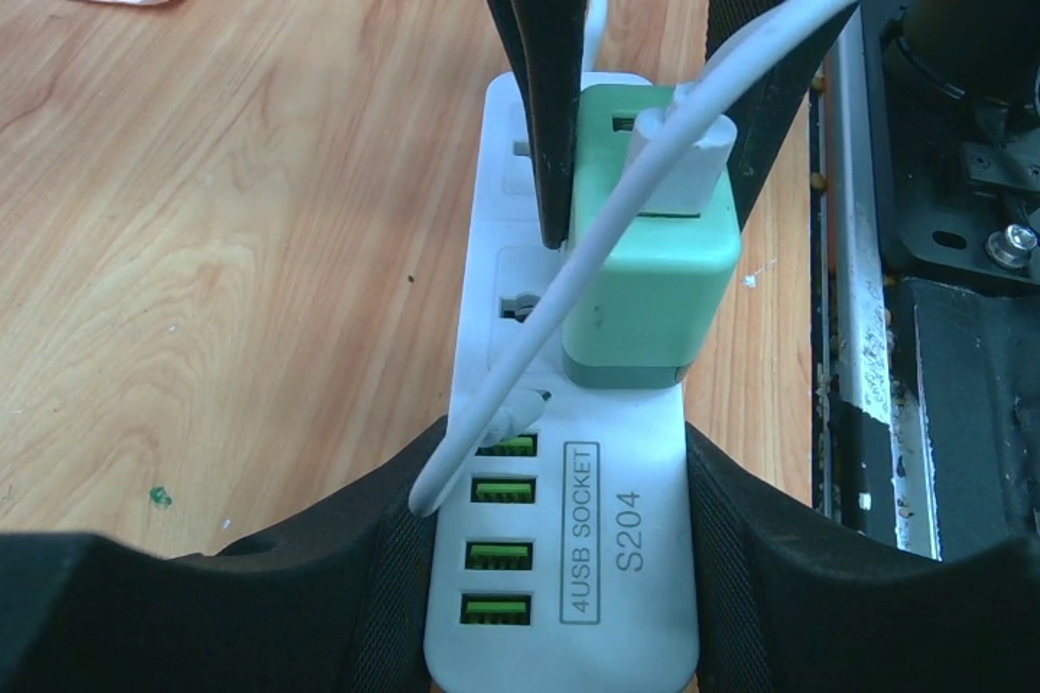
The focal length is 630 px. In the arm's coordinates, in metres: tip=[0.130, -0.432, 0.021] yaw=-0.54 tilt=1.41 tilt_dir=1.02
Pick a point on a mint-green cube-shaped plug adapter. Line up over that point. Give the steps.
Mint-green cube-shaped plug adapter: pixel (636, 328)
Where the gripper would land: (569, 430)
Error right in the image ≈ 0.008 m
Error up in the image ≈ -0.002 m
Image right, in the arm's axes = (cos(yaw), sin(yaw)) = (cos(-0.54), sin(-0.54)) = (0.858, -0.514)
Image up, in the arm's axes = (-sin(yaw), cos(yaw)) = (0.514, 0.858)
Move = error right × image right + error up × image up = 0.008 × (0.858, -0.514) + (-0.002) × (0.514, 0.858) = (0.006, -0.006) m
Goal = tip + move = (0.130, -0.432) + (0.006, -0.006) = (0.136, -0.438) m
Distance to move = √(0.006² + (-0.006)²) = 0.008 m
Lined up already (within 0.02 m)? 0.008 < 0.02, so yes
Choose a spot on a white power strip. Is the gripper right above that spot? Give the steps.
White power strip: pixel (598, 634)
Where the gripper would land: (569, 430)
Error right in the image ≈ 0.005 m
Error up in the image ≈ -0.047 m
Image right, in the arm's axes = (cos(yaw), sin(yaw)) = (cos(-0.54), sin(-0.54)) = (0.858, -0.514)
Image up, in the arm's axes = (-sin(yaw), cos(yaw)) = (0.514, 0.858)
Move = error right × image right + error up × image up = 0.005 × (0.858, -0.514) + (-0.047) × (0.514, 0.858) = (-0.020, -0.043) m
Goal = tip + move = (0.130, -0.432) + (-0.020, -0.043) = (0.110, -0.475) m
Distance to move = √((-0.020)² + (-0.043)²) = 0.047 m
Lined up (within 0.02 m)? 0.047 ≥ 0.02, so no
